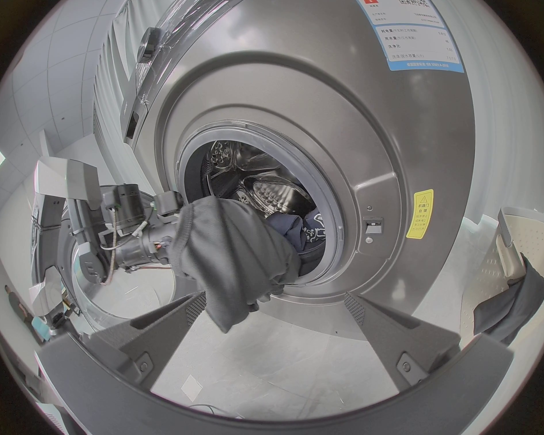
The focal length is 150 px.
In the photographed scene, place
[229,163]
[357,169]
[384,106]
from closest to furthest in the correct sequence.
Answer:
[384,106] < [357,169] < [229,163]

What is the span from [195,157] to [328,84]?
0.218 metres

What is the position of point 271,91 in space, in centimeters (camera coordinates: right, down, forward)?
(-0.1, -11.4, 11.1)

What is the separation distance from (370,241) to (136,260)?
0.314 m

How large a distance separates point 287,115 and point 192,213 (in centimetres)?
13.7

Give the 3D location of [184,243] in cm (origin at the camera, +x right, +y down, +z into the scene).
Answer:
(-8.4, 2.4, 12.9)

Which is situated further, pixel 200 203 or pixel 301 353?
pixel 301 353

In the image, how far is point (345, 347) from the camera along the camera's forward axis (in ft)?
1.134

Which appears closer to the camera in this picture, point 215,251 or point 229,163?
point 215,251

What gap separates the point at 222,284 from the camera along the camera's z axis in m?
0.126

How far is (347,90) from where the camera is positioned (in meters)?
0.083

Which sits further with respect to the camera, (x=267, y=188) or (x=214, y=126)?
(x=267, y=188)

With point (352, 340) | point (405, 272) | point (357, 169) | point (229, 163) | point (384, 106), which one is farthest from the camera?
point (229, 163)

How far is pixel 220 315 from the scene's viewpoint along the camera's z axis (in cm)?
11.7

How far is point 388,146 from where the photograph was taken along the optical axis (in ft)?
0.303

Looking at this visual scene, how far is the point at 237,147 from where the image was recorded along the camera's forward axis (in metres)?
0.523

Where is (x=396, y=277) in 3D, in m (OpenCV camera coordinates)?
(0.166, 0.080, 0.155)

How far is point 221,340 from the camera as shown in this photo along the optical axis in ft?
1.618

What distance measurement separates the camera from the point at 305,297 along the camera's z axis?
0.308 m

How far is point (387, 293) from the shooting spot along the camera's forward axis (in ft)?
0.591

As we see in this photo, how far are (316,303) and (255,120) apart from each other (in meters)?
0.343

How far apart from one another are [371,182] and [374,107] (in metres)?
0.064

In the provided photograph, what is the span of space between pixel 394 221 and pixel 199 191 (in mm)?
352
